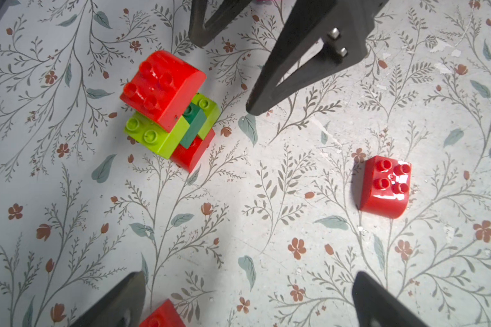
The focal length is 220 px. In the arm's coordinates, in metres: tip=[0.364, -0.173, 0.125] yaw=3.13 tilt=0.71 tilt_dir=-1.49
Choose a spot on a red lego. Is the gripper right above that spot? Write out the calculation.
Red lego: at (385, 188)
Where the gripper would land: (255, 247)
Error right in the picture ≈ 0.115 m
Error up in the picture ≈ 0.047 m
Picture right, in the arm's axes = (cos(yaw), sin(yaw)) = (cos(3.13), sin(3.13)) = (-1.000, 0.012)
Picture up, in the arm's axes = (-sin(yaw), cos(yaw)) = (-0.012, -1.000)
Move = error right × picture right + error up × picture up = 0.115 × (-1.000, 0.012) + 0.047 × (-0.012, -1.000) = (-0.116, -0.046) m
Target = tip + move = (0.364, -0.173) + (-0.116, -0.046) = (0.248, -0.219) m
Distance to move = √((-0.116)² + (-0.046)²) = 0.125 m
Lined up (within 0.02 m)? 0.125 ≥ 0.02, so no
